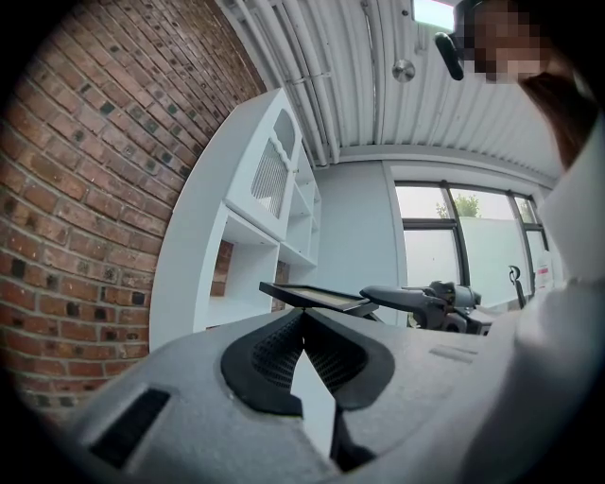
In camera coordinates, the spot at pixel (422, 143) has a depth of 138.6 centimeters.
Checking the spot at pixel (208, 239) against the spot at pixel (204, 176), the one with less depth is the spot at pixel (208, 239).
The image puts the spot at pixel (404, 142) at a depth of 146.8 centimeters.
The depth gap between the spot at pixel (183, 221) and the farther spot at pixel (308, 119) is 76.3 centimeters.
